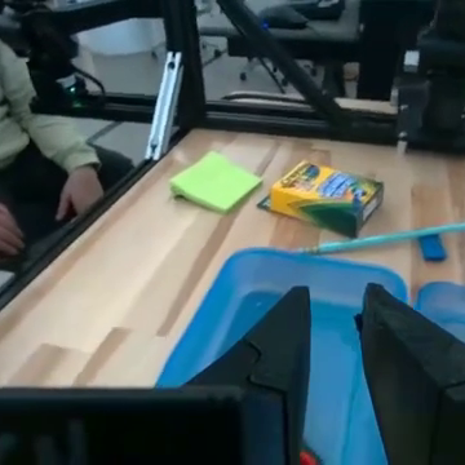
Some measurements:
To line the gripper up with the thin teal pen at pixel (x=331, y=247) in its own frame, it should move 2.4 centimetres to the right and 9.3 centimetres down.
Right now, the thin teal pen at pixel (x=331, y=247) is 28.5 centimetres from the gripper tips.
